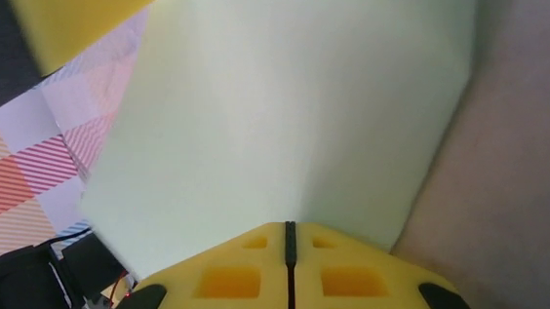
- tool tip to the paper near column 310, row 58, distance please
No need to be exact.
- 5 cm
